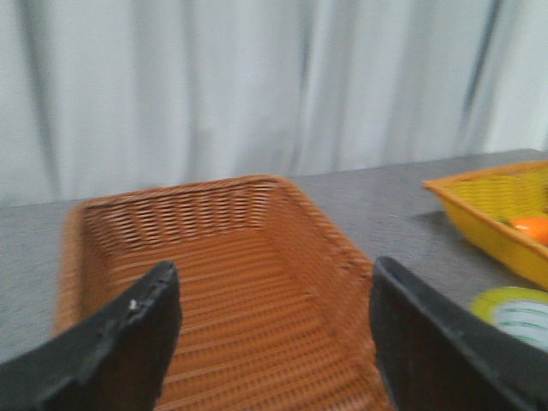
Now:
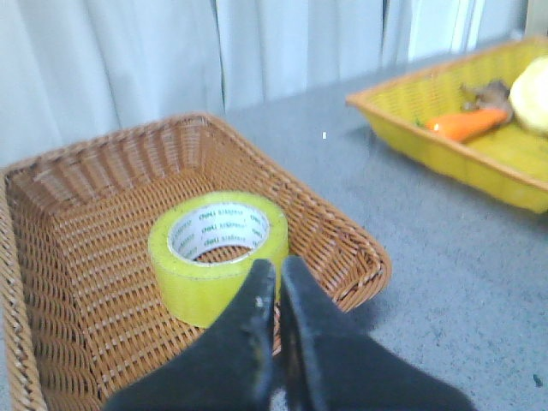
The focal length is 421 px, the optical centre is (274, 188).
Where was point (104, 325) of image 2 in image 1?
hidden
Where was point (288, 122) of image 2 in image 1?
[356, 197]
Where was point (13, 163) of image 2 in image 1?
[91, 200]
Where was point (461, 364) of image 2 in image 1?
out of view
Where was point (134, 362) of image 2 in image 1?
out of view
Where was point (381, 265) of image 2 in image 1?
hidden
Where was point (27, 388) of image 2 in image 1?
out of view
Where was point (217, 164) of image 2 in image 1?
[281, 229]
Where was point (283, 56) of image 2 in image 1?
[359, 131]
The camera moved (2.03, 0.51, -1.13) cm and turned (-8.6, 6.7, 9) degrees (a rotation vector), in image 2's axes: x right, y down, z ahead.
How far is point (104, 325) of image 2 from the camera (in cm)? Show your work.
Same point in image 1: hidden, so can't triangulate
Estimated depth: about 32.4 cm
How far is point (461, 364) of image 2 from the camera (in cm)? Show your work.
Same point in image 1: out of view, so can't triangulate
Estimated depth: about 29.8 cm
